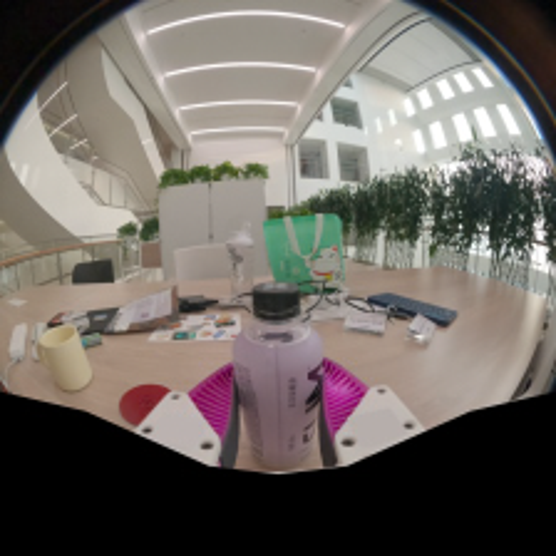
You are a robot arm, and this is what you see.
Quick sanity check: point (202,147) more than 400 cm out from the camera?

yes

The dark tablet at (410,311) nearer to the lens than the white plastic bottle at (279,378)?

no

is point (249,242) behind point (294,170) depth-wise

no

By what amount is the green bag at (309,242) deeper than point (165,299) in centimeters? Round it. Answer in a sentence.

The difference in camera distance, the green bag at (309,242) minus point (165,299), is 12 cm.

